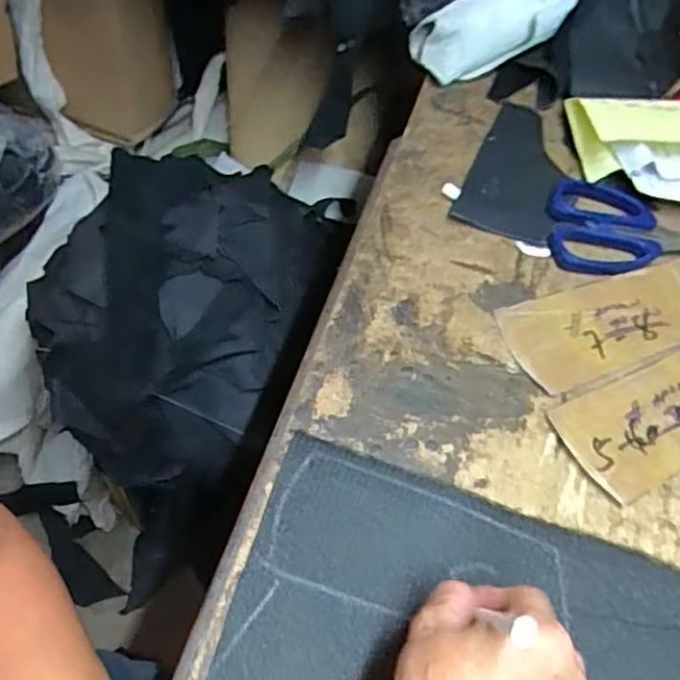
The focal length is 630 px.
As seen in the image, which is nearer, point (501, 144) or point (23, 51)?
point (501, 144)

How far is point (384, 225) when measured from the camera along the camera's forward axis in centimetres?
50.8

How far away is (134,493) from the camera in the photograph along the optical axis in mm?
1115

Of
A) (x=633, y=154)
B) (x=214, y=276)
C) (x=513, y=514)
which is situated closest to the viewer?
(x=513, y=514)

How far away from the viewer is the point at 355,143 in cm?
95.1

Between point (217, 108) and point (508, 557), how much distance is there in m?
0.91

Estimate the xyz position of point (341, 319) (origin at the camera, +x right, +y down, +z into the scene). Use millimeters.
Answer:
(-1, -10, 452)

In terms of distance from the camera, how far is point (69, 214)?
2.974 feet

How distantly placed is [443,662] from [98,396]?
0.51 meters

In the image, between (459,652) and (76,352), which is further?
(76,352)

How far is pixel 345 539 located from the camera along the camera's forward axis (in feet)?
1.17

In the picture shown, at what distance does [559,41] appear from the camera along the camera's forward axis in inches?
24.07

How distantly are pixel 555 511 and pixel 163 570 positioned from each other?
81.9 cm

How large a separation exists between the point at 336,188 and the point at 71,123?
1.404 feet

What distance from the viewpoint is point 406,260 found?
49.1 cm

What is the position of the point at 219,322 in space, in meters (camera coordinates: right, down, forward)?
(-0.123, -0.013, 0.637)

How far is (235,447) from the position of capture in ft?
2.15

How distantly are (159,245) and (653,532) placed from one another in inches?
19.04

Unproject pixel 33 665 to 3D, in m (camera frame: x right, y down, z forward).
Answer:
(-0.148, 0.156, 0.268)

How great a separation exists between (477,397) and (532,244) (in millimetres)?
145

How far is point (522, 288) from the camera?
48.9 centimetres

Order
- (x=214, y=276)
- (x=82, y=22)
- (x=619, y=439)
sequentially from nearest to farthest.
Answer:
(x=619, y=439) < (x=214, y=276) < (x=82, y=22)

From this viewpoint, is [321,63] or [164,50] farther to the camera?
[164,50]
